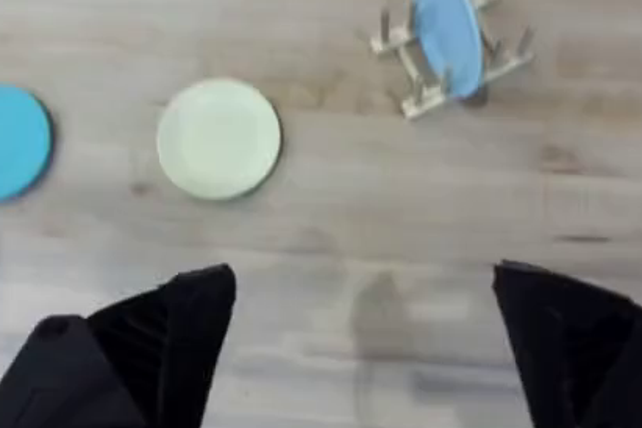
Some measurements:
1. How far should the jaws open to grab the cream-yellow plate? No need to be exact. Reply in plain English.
From the image, the width of the cream-yellow plate is estimated at 12 centimetres.
